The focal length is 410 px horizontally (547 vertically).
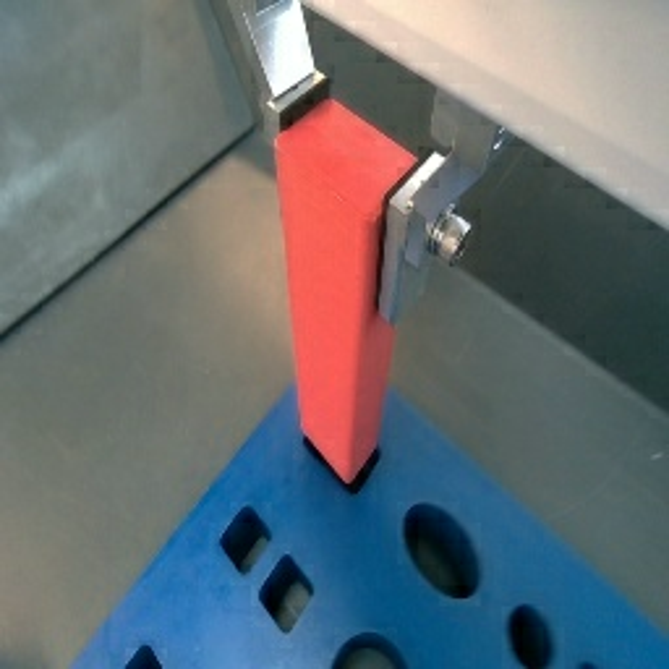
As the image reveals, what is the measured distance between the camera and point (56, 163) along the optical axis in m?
0.389

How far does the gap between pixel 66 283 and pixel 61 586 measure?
21.9 cm

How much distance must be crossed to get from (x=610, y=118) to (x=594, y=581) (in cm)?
21.0

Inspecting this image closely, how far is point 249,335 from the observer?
0.353 metres

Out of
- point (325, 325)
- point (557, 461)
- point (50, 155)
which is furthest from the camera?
point (50, 155)

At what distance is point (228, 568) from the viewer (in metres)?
0.221

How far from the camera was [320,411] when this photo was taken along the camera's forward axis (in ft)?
0.639

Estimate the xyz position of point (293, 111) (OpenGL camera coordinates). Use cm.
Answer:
(-1.0, 5.2, -12.5)

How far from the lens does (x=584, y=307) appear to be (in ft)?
1.010

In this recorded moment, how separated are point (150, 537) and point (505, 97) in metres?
0.291

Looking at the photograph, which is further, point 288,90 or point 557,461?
point 557,461

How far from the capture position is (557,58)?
66 mm

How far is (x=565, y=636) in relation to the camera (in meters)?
0.198

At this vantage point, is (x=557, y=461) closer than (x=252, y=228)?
Yes

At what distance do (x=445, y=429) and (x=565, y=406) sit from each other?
0.094 meters

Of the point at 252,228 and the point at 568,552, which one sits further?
the point at 252,228

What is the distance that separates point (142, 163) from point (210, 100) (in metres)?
0.098

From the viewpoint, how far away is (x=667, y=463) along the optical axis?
0.935ft

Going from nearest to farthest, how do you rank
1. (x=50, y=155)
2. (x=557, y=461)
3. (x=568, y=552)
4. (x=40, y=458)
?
(x=568, y=552) < (x=557, y=461) < (x=40, y=458) < (x=50, y=155)

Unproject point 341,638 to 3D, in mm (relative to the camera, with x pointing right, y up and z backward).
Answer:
(7, -115, -203)

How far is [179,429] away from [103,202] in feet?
0.695

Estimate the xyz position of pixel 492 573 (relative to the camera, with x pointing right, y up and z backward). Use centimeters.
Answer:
(8.7, -9.5, -21.3)

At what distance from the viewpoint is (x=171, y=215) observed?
0.428 metres
